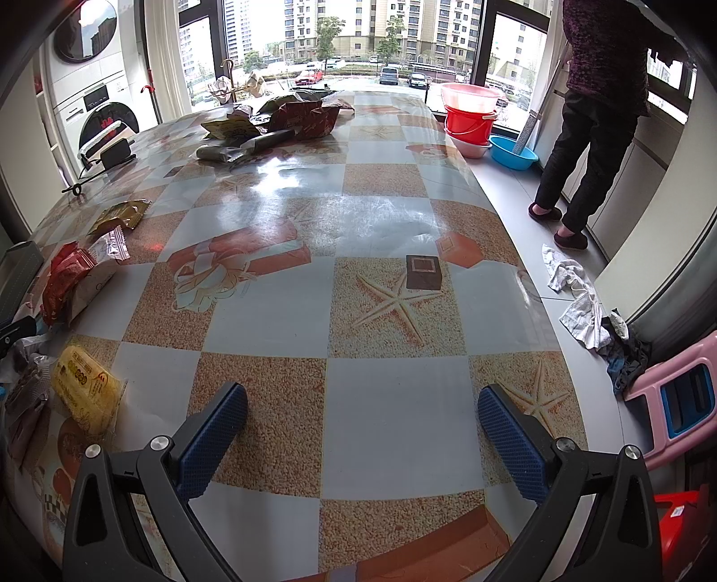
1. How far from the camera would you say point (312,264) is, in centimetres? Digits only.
15.5
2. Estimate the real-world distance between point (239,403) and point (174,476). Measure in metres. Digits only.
0.047
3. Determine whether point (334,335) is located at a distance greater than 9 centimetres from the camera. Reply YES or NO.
YES
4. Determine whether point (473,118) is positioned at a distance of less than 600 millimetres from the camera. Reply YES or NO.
NO
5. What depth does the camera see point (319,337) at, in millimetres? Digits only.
129
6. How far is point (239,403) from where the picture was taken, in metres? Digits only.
0.101
